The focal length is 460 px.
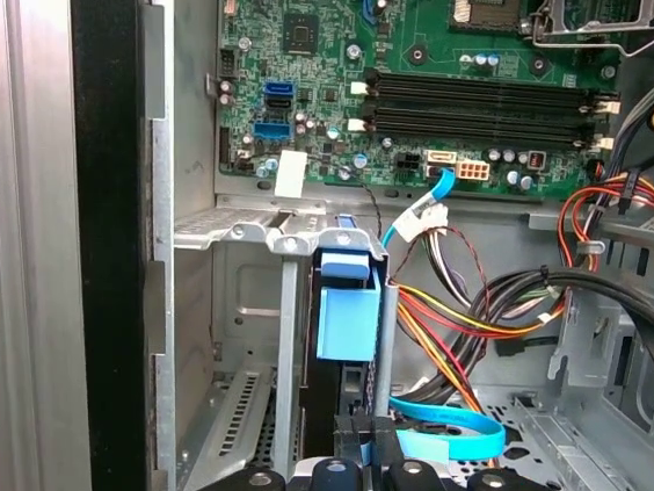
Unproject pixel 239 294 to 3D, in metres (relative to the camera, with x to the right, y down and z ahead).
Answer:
(-0.061, 0.034, 0.319)

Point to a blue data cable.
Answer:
(477, 446)

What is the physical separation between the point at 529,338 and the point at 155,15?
0.30 m

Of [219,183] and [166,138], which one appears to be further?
[219,183]

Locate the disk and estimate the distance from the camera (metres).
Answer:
[347, 322], 0.162 metres

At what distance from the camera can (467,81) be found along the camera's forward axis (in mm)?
278

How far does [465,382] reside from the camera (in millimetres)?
254

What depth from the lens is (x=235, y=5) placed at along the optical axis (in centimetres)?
27.5

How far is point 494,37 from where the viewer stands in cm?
27.8

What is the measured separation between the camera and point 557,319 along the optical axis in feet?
1.05

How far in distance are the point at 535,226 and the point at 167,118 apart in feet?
0.81

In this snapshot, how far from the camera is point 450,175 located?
251 mm

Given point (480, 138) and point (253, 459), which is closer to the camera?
point (253, 459)

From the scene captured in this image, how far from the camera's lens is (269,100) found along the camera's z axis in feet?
0.91

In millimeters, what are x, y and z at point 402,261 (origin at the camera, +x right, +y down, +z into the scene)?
(52, 11, 311)

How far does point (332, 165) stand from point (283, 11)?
9.5 cm

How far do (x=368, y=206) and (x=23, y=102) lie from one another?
9.26 inches

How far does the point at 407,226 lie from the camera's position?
0.810ft

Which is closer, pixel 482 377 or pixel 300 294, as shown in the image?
pixel 300 294
